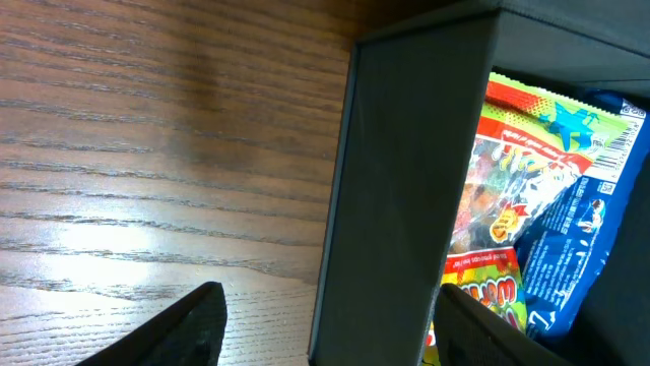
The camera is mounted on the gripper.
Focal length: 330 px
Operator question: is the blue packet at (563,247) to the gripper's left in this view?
No.
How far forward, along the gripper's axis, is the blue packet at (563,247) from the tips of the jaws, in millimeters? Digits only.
91
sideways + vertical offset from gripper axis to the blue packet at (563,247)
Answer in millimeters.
right: 143, then down: 51
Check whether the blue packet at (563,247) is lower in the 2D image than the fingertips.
No.
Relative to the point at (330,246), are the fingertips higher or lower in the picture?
Lower.
